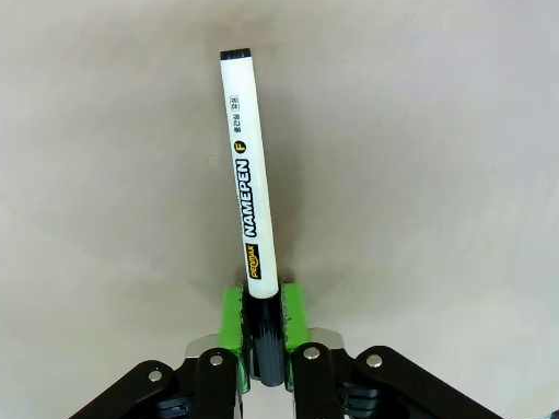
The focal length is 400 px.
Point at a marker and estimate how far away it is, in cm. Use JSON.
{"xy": [236, 61], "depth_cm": 11.5}
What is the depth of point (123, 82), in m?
0.131
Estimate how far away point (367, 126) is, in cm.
13.1
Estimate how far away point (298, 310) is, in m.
0.125
